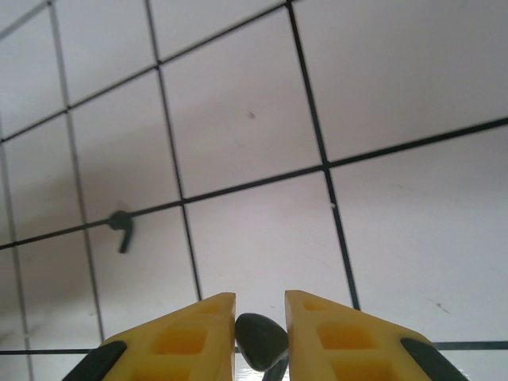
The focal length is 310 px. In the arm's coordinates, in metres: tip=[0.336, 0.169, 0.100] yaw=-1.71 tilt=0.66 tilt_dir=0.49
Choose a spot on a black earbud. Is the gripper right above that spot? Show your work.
Black earbud: at (260, 340)
Going straight down, the gripper lands at: (326, 261)
Error right in the picture ≈ -0.001 m
Error up in the picture ≈ -0.010 m
Picture right, in the arm's axes = (cos(yaw), sin(yaw)) = (cos(-1.71), sin(-1.71)) = (-0.139, -0.990)
Picture up, in the arm's axes = (-sin(yaw), cos(yaw)) = (0.990, -0.139)
Move = error right · picture right + error up · picture up = -0.001 · (-0.139, -0.990) + (-0.010) · (0.990, -0.139) = (-0.010, 0.002) m
Goal = tip + move = (0.336, 0.169) + (-0.010, 0.002) = (0.326, 0.171) m
Length of the move = √((-0.010)² + 0.002²) = 0.010 m
Lined up (within 0.02 m)? 0.010 < 0.02, so yes
